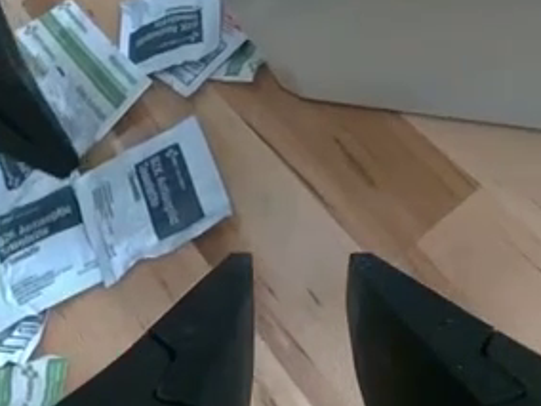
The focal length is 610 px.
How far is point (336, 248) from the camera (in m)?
0.209
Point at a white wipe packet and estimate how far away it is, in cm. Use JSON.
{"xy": [155, 201], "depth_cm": 23.8}
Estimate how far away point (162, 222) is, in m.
0.232
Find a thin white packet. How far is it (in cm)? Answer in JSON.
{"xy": [33, 252], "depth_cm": 24.2}
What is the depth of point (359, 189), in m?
0.216
